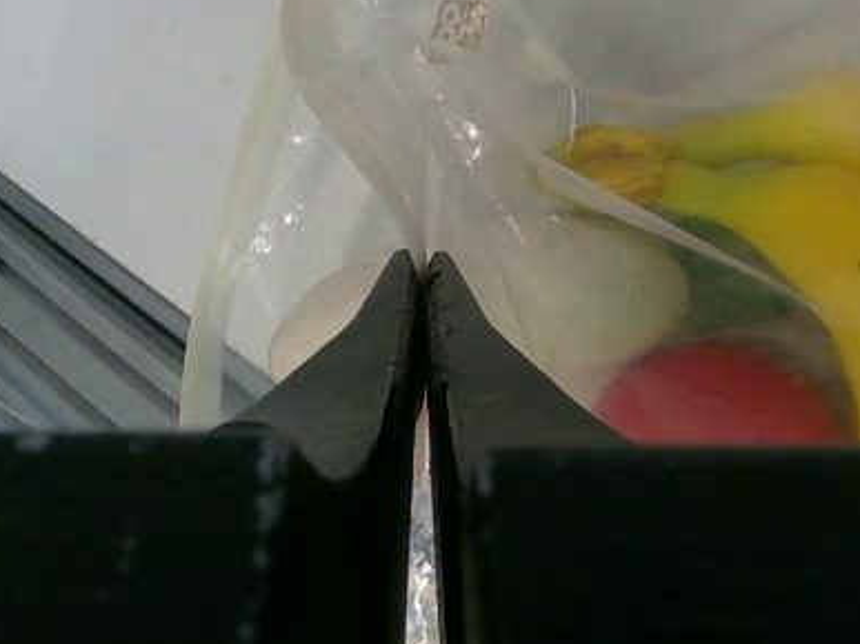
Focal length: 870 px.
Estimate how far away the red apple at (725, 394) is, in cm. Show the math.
True size ≈ 6.4 cm
Endpoints: (603, 394), (816, 394)
Size in pixels = 816 − 603 = 213 px
Depth = focal length × true size ÷ size in pixels = 870 × 6.4 ÷ 213 = 26.1 cm
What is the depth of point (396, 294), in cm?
14.1
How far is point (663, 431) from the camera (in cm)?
26.8
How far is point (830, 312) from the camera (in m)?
0.259
